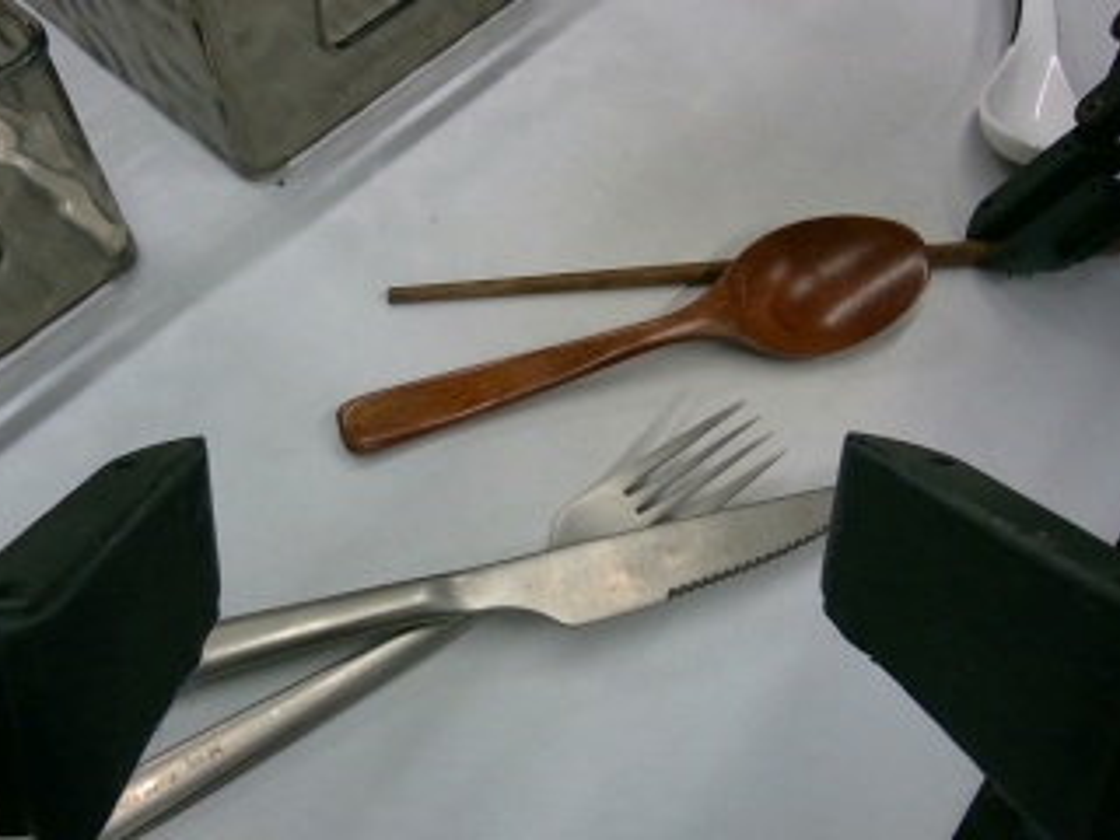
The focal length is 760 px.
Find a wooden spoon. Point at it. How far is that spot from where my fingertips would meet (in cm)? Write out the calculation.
Where the fingertips would meet: pixel (530, 464), depth ≈ 11.2 cm
Wooden spoon: pixel (824, 281), depth ≈ 22.4 cm
Forward = object depth - fingertip depth = 22.4 - 11.2 = 11.2 cm
Right of the fingertips ≈ 9.8 cm
Down from the fingertips ≈ -4.8 cm
Distance = sqrt(forward^2 + right^2 + down^2) = sqrt(11.2^2 + 9.8^2 + (-4.8)^2) = 15.6 cm
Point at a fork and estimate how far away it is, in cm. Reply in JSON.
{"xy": [649, 488], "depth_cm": 21.0}
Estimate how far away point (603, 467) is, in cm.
21.2
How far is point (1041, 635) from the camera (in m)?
0.068
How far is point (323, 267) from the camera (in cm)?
23.5
